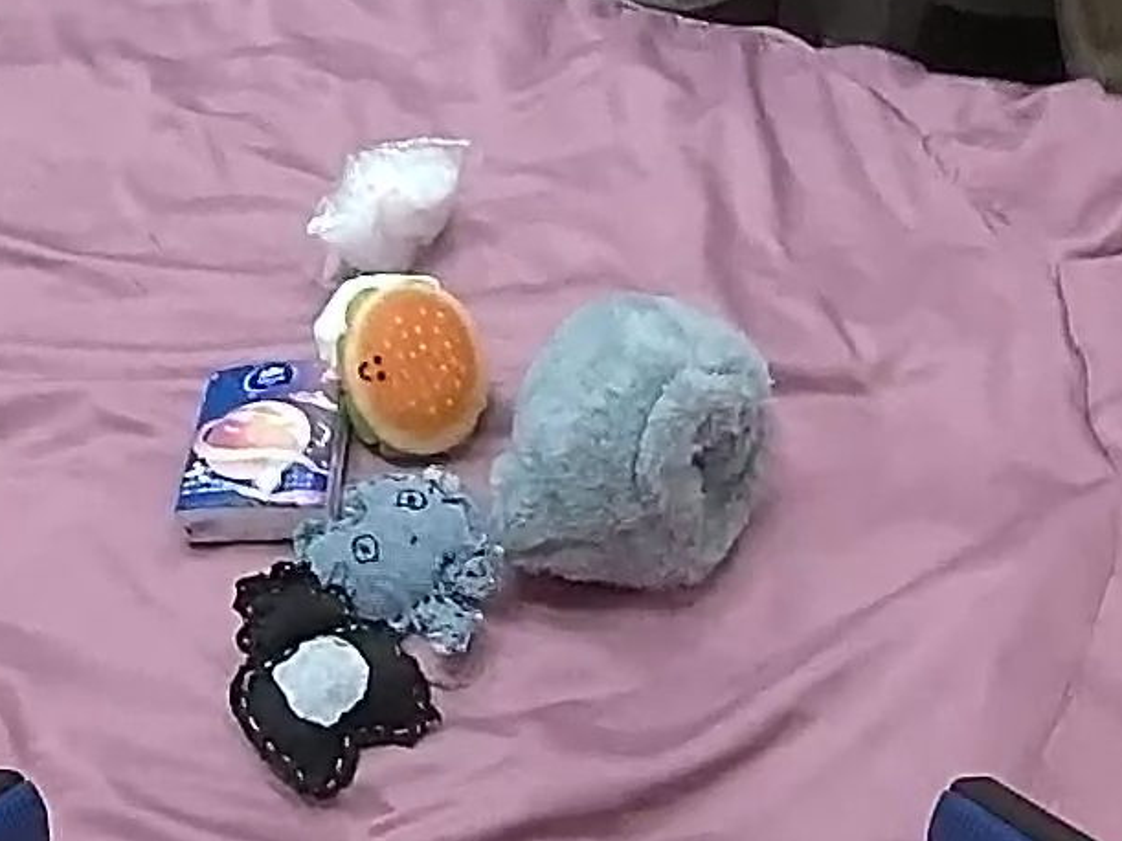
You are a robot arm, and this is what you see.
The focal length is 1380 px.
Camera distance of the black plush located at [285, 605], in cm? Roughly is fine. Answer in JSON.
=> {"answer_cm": 41}
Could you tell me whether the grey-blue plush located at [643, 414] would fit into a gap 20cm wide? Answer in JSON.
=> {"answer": true}
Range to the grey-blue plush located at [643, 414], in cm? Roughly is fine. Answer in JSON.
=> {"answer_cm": 39}
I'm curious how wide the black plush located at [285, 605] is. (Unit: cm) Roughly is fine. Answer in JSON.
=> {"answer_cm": 5}
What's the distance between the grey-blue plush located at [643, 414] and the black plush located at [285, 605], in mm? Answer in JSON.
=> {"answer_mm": 120}
